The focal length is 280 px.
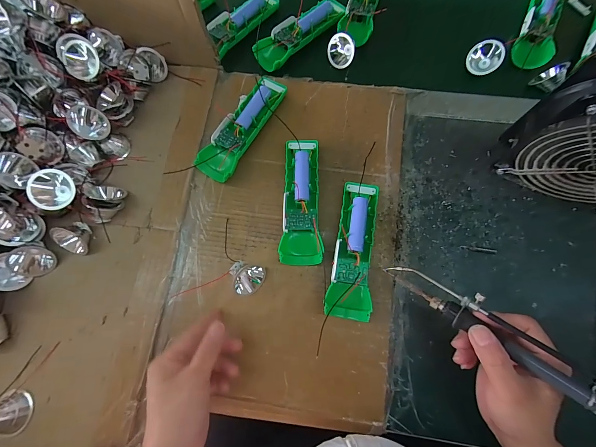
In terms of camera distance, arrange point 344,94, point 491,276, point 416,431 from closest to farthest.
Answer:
1. point 416,431
2. point 491,276
3. point 344,94

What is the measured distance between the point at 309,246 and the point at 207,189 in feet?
0.512

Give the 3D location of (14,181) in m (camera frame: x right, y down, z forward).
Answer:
(-0.323, -0.048, 0.320)

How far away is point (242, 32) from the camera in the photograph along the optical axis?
399 mm

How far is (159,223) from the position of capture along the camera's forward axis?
35.4 centimetres

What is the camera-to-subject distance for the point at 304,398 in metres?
0.308

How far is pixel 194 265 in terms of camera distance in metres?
0.347

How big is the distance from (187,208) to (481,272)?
0.369 meters

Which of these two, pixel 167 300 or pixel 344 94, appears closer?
pixel 167 300

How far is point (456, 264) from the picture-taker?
338 millimetres

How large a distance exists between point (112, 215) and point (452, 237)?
422mm

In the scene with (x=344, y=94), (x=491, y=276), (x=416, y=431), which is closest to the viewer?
(x=416, y=431)

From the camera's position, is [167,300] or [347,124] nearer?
[167,300]

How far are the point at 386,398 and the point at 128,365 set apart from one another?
0.931ft

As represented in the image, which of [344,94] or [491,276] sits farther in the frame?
[344,94]

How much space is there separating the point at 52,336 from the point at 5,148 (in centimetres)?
21.5

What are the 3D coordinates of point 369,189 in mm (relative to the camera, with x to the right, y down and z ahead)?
(89, -43, 349)

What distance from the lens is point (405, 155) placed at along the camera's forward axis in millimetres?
366

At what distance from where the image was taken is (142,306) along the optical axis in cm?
32.7

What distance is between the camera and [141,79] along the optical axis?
0.362m

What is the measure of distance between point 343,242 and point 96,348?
0.300 metres

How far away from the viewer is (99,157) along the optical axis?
36.5 centimetres

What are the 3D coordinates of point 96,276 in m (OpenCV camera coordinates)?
(-0.240, 0.063, 0.335)
